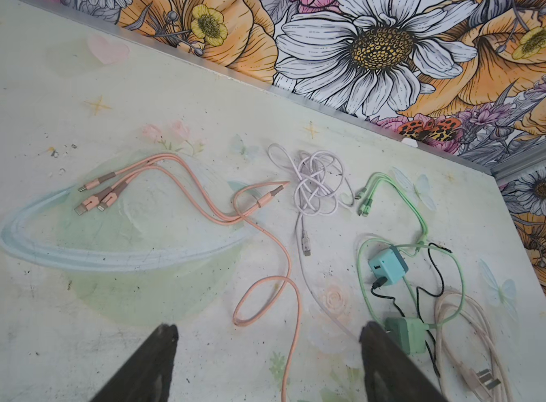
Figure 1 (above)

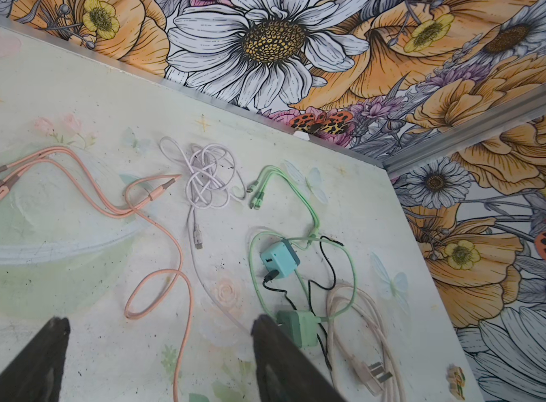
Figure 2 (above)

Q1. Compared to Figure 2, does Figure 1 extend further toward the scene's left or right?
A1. left

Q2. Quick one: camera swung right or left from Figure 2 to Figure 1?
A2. left

